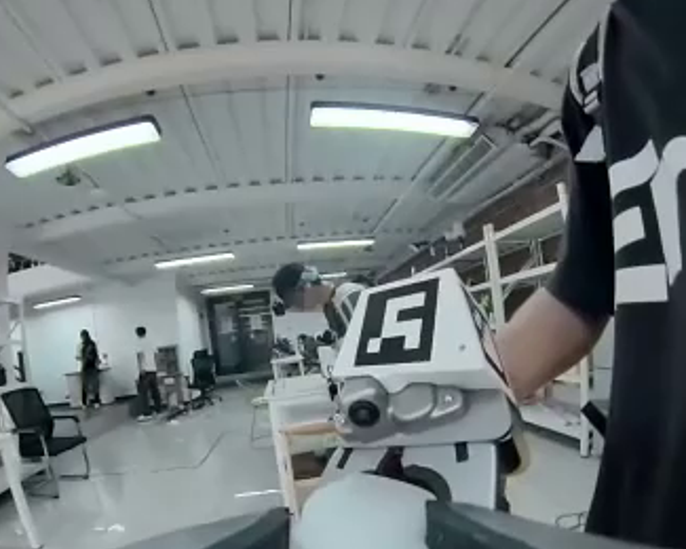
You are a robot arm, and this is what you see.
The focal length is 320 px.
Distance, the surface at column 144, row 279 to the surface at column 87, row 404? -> Approximately 222 cm.
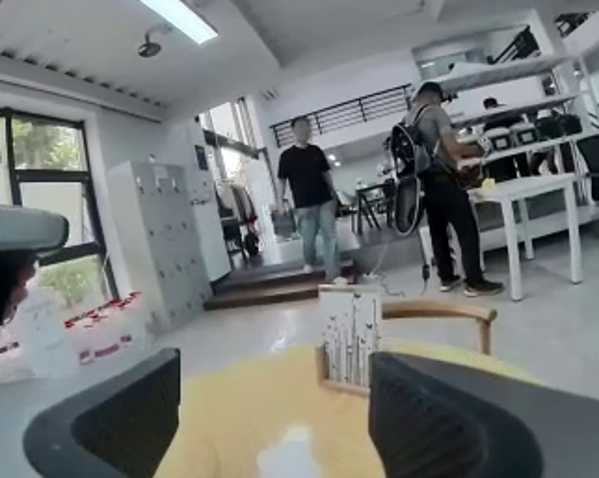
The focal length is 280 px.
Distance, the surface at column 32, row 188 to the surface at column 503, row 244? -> Approximately 472 cm.
